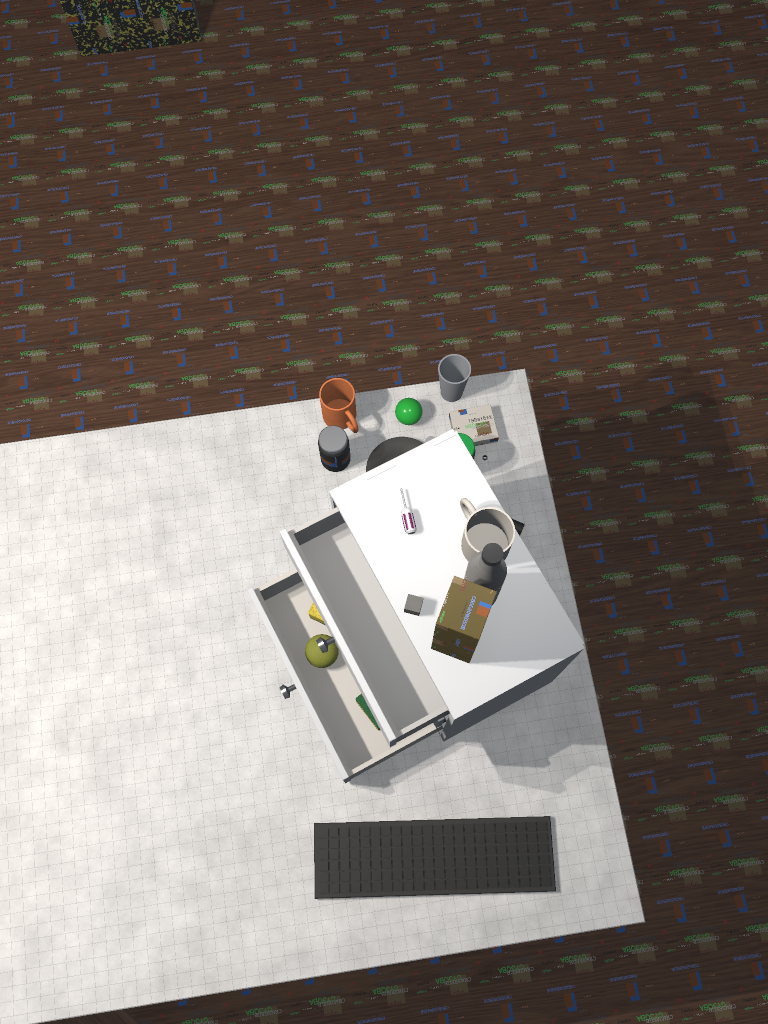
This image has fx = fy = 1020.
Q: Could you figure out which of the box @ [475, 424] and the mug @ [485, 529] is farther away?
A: The box.
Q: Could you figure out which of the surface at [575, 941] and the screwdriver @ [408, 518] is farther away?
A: The surface at [575, 941].
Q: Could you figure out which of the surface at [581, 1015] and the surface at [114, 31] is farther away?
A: The surface at [114, 31].
